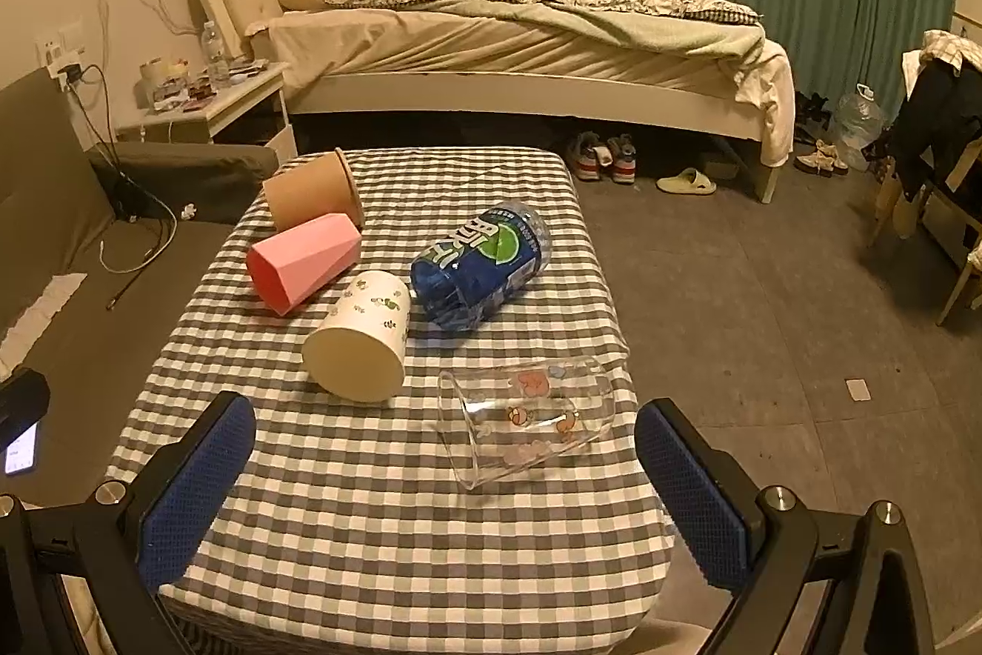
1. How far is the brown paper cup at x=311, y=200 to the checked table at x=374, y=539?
30.8 cm
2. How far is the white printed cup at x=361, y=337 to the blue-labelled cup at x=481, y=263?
11.0 cm
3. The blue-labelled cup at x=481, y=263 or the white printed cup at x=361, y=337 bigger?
the blue-labelled cup
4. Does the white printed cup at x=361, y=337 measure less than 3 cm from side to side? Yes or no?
no
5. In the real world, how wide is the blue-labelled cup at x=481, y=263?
6.9 cm
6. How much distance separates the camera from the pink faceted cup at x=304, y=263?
36.9 cm
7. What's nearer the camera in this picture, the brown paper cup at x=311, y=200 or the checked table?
the checked table
